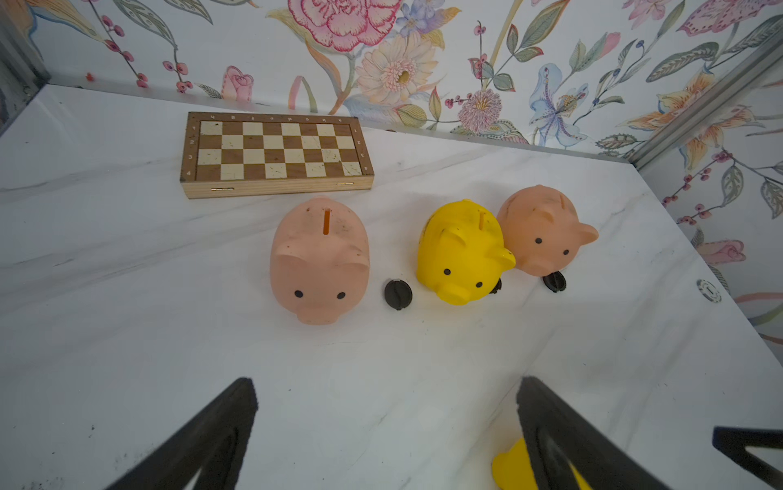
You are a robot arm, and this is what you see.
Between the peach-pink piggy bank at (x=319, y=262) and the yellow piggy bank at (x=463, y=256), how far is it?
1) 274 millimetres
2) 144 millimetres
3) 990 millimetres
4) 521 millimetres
2

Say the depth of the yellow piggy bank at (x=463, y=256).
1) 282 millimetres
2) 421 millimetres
1

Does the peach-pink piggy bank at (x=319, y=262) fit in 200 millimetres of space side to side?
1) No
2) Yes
2

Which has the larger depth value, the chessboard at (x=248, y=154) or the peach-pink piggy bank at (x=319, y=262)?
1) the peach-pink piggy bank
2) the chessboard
2

